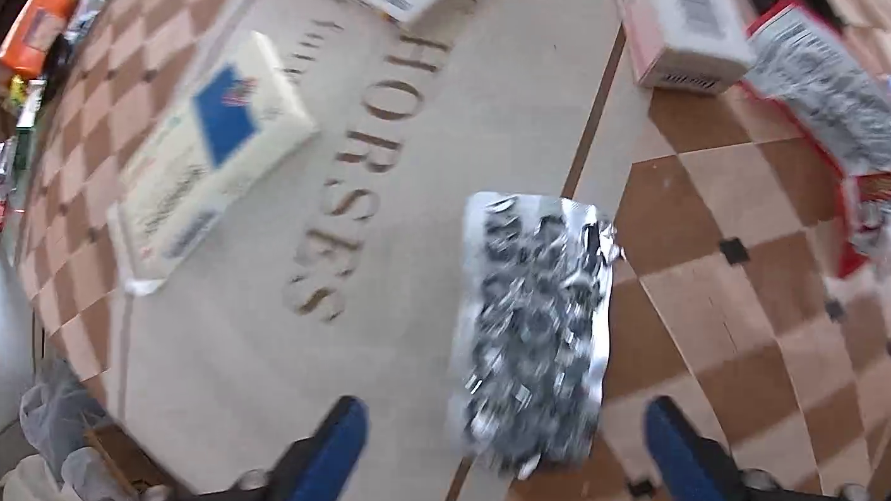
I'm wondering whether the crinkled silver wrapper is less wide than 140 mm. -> Yes
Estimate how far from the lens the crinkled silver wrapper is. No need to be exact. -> 138 mm
